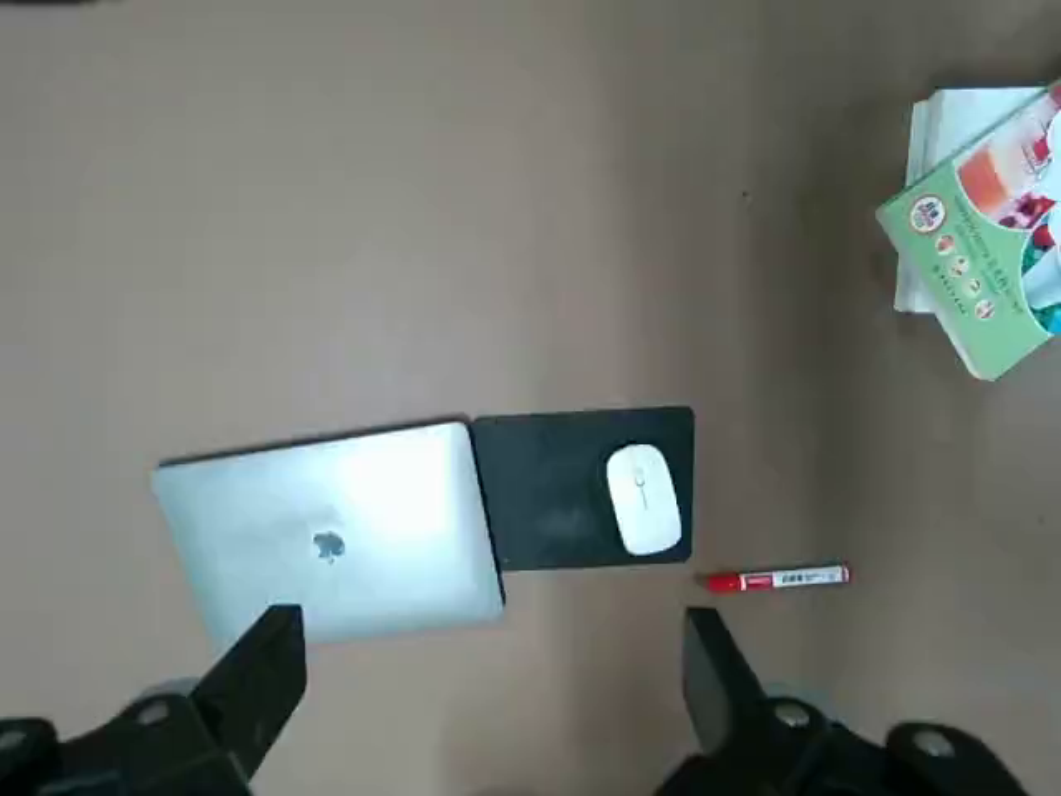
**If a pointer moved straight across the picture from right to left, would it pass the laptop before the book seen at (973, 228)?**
No.

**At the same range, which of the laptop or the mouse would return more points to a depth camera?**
The laptop.

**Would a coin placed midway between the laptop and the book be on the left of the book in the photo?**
Yes.

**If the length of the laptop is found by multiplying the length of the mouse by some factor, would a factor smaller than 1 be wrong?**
Yes.

